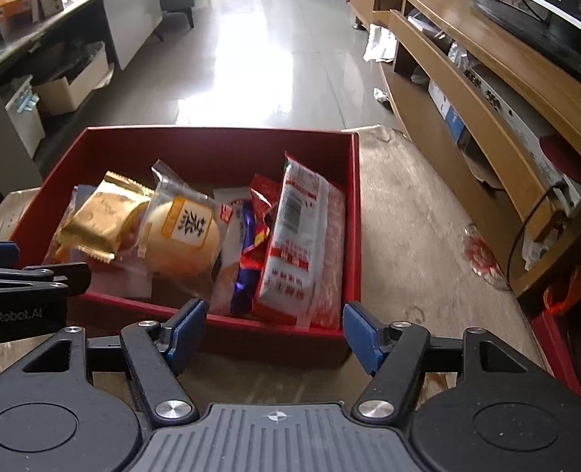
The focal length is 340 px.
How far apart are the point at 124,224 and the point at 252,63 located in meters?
1.084

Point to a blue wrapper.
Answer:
(246,249)

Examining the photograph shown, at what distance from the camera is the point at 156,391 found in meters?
0.061

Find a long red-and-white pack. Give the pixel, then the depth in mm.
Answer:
(301,240), 215 mm

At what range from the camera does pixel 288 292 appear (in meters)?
0.193

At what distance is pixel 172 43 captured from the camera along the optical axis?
4.192ft

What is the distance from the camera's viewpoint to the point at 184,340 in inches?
3.91

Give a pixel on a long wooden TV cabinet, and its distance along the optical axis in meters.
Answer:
(508, 70), 0.313 meters

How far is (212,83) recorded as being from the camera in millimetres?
1020

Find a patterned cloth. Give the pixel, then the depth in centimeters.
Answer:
(416,212), 31.2 centimeters

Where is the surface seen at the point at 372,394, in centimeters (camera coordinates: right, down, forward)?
(1.7, 3.2, 6.3)

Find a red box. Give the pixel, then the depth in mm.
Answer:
(351, 212), 233 mm

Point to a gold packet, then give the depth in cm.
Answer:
(103,222), 21.5 cm

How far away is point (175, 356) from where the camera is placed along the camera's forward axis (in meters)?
0.087

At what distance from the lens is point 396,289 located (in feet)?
0.872

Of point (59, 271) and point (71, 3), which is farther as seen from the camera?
point (71, 3)

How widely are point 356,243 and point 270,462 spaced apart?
6.90 inches

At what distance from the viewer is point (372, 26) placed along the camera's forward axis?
0.895 m

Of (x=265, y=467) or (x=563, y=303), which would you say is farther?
(x=563, y=303)

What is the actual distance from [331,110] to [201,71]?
0.512 metres

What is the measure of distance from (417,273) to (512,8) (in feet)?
2.612

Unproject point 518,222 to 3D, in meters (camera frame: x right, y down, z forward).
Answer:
(0.401, -0.021, 0.506)

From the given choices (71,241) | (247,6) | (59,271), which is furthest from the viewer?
(247,6)
